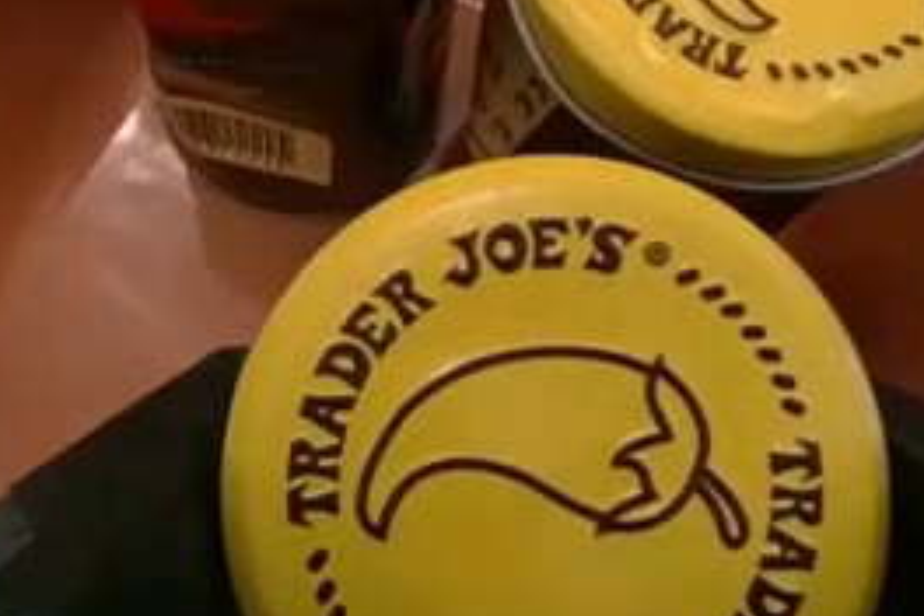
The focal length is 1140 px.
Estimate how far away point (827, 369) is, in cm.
7.8
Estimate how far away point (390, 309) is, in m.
0.079
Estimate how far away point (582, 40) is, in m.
0.100
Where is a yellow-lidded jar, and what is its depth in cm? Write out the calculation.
Position in the image: (551, 488)
Opposite edges: (222, 493), (887, 493)
Size in the image = 887 - 222 = 665 px
Physical size ≈ 4.6 cm
Depth = focal length × physical size / size in the image = 1140 × 4.6 / 665 = 7.9 cm
